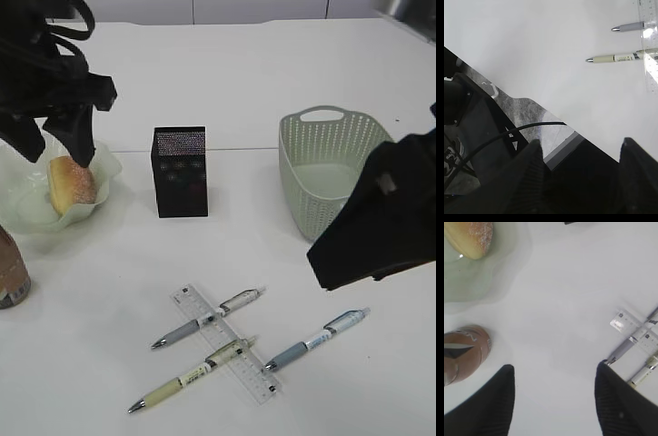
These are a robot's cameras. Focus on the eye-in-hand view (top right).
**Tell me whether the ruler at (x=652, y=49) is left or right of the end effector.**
right

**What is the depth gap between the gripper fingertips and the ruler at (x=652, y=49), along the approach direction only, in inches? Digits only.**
9.5

